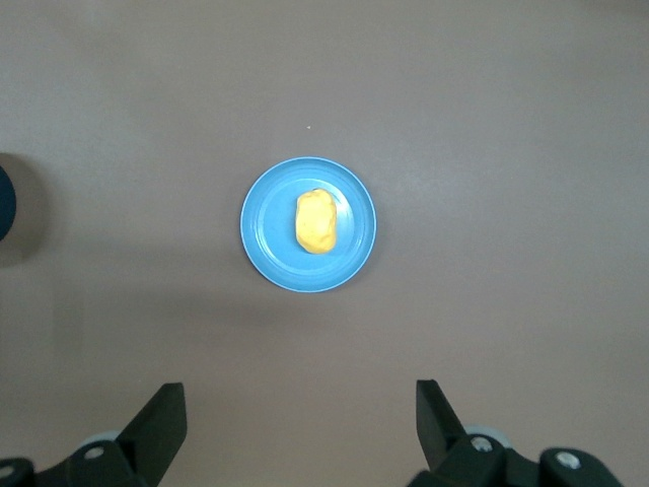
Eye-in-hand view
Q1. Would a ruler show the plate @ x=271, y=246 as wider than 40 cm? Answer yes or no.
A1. no

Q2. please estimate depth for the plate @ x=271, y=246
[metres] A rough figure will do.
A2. 0.59 m

